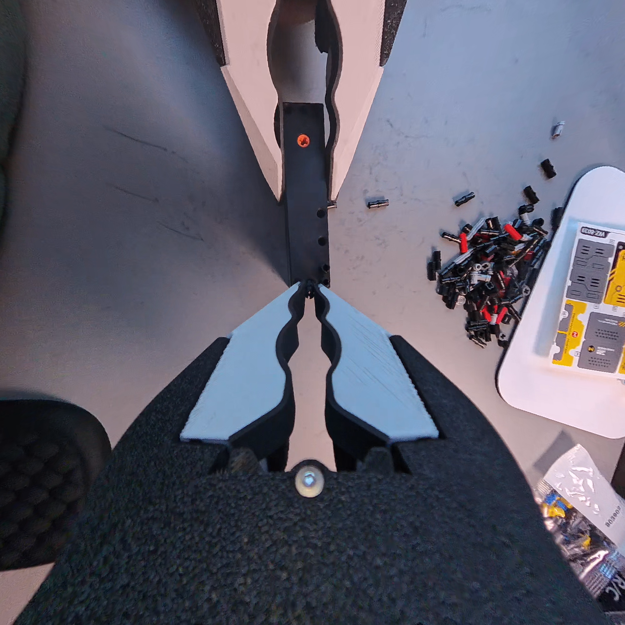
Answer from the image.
Q: What's the spatial distance between the surface at (172, 94) and the surface at (35, 432) (cm)? Reply in plain English.
A: I get 25.9 cm.
Q: the camera and the surface at (133, 406) less than 40 cm apart? (Y/N)
A: Y.
Q: Find the depth of the surface at (33, 115). I need it in cm. Reply in plain English.
A: Estimated at 18.0 cm.
Q: Camera distance of the surface at (367, 308) (cm)? Reply in plain English.
A: The depth is 22.2 cm.
